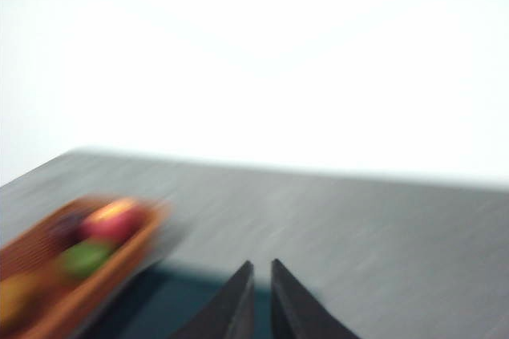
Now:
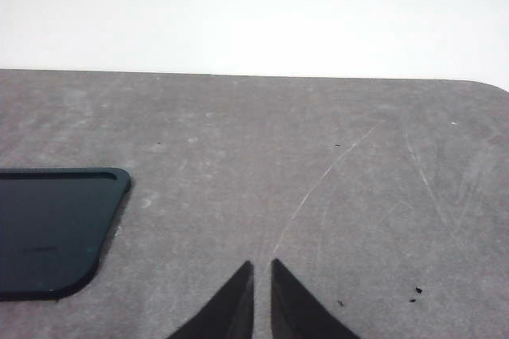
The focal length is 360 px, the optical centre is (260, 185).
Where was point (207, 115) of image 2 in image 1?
[383, 231]
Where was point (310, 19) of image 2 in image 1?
[497, 135]
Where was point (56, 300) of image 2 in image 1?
out of view
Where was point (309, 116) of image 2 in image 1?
[489, 244]
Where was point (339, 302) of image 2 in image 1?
out of view
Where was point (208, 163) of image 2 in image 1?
[385, 293]
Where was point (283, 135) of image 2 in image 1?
[460, 267]
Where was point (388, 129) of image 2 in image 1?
out of view
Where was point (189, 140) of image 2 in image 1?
[368, 262]
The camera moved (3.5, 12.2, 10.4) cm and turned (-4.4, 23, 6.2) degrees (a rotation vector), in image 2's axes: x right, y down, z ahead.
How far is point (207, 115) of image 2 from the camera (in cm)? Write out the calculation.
Same point in image 1: (383, 231)
Lens distortion: small
Without the rotation = (383, 231) rotated by (4.4, -23, -6.2) degrees = (236, 196)
Disparity in y = 196 - 115 = 81 px
Pixels from centre = 196 - 185 = 11 px
Depth = (focal length * move down - pixels from centre * move ahead) / disparity = (360 * 12.2 - 11 * 10.4) / 81 = (4392 - 114.4) / 81 = 4277.6 / 81 = 52.8 cm
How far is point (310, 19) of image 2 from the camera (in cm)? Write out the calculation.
Same point in image 1: (497, 135)
Lens distortion: small
Without the rotation = (497, 135) rotated by (4.4, -23, -6.2) degrees = (321, 101)
Disparity in y = 101 - 19 = 82 px
Pixels from centre = 101 - 185 = -84 px
Depth = (focal length * move down - pixels from centre * move ahead) / disparity = (360 * 12.2 - (-84) * 10.4) / 82 = (4392 - (-873.6)) / 82 = 5265.6 / 82 = 64.2 cm
